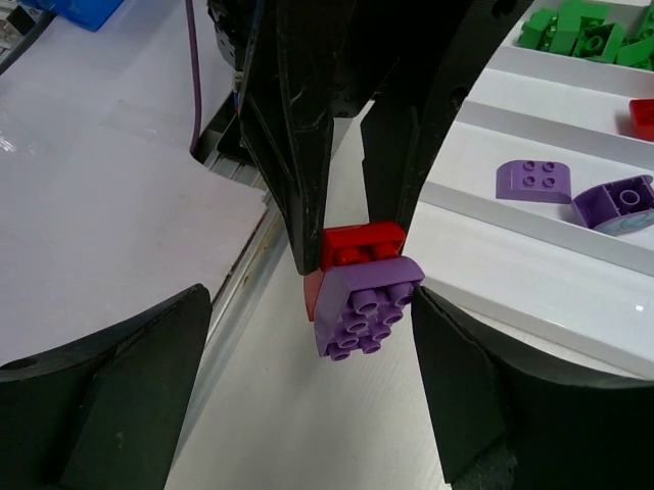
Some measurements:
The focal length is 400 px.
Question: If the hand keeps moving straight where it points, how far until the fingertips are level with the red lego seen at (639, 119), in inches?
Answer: Projected onto the approach axis, the distance from the fingertips to the red lego seen at (639, 119) comes to 9.3 inches.

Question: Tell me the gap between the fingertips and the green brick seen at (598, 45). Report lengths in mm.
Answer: The green brick seen at (598, 45) is located 407 millimetres from the end effector's fingertips.

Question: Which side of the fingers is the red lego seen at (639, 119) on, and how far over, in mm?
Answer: To be in line with the red lego seen at (639, 119), the fingertips should slide 285 millimetres to the right.

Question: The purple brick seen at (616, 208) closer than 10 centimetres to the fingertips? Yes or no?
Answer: No

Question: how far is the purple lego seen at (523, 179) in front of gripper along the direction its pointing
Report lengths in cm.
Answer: The purple lego seen at (523, 179) lies ahead of the gripper tips, along the gripper axis, by 19.2 centimetres.

